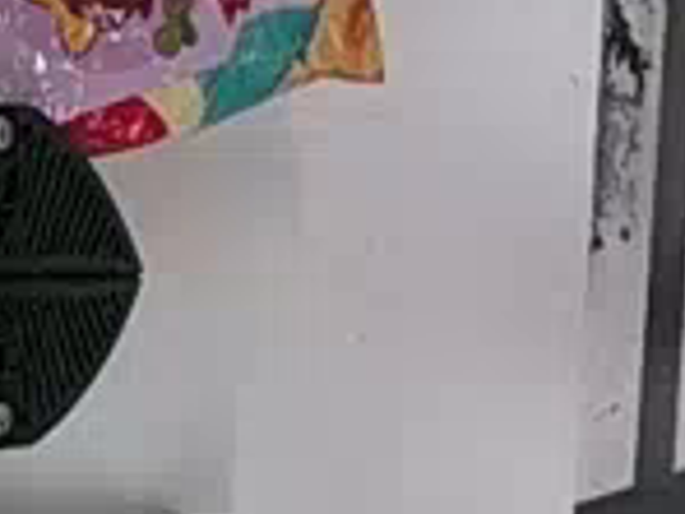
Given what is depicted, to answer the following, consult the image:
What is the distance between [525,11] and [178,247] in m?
0.255

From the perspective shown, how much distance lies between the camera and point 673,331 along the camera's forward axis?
9.558 ft

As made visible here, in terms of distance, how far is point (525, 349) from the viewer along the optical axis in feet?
1.670

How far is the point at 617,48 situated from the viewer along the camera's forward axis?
2.483 metres

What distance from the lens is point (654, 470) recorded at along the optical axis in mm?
2815

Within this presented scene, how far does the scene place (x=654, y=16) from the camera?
8.756 ft

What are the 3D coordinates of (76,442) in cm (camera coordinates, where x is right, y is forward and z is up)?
(-7.5, 29.3, -5.3)

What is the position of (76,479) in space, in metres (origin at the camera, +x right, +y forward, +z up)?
(-0.075, 0.294, -0.063)

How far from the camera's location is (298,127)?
0.365 m

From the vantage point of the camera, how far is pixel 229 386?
1.117ft

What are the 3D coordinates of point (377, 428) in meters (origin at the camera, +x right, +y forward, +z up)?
(0.015, 0.409, -0.070)

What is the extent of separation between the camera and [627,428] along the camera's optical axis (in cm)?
264.7

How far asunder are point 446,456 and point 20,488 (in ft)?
0.720

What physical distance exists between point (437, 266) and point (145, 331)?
0.545ft

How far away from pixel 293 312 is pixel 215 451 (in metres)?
0.059

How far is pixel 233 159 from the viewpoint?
1.115ft

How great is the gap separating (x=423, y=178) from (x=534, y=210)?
105 millimetres

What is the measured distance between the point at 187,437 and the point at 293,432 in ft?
0.173
